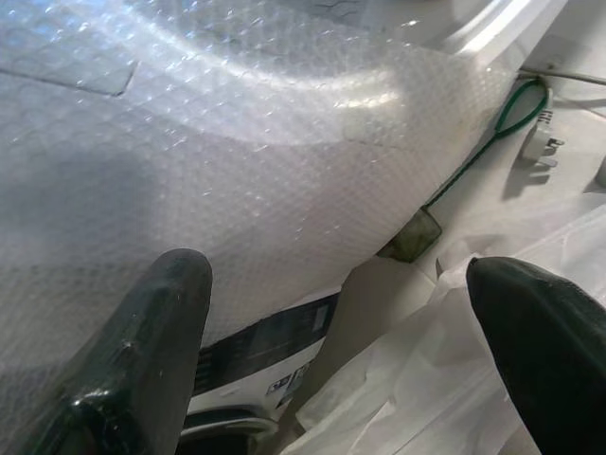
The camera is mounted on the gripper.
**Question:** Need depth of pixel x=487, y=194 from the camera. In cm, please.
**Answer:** Roughly 50.0 cm.

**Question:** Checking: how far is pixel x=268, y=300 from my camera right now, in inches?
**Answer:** Estimated at 13.8 in.

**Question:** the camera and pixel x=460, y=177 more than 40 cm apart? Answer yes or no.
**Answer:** yes

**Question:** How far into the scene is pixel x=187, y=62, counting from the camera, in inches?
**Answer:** Its depth is about 7.2 in.

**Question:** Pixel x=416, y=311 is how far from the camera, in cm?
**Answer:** That's 54.5 cm.

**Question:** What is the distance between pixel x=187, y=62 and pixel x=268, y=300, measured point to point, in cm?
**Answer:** I get 22.3 cm.

